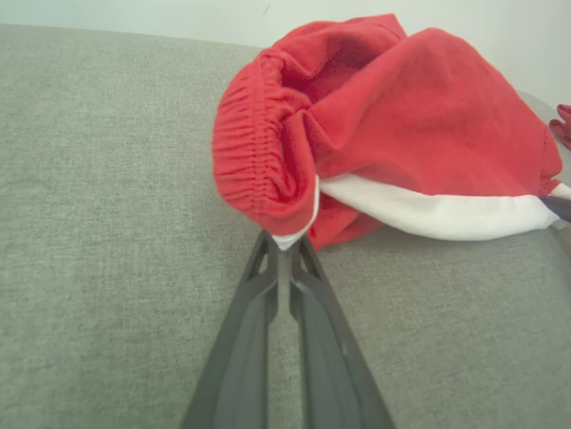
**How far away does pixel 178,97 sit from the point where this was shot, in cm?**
~20.0 cm

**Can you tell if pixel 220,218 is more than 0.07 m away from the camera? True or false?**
True

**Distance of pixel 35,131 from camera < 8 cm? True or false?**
False

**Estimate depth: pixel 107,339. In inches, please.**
~3.9 in

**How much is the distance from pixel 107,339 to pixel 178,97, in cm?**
~16.3 cm

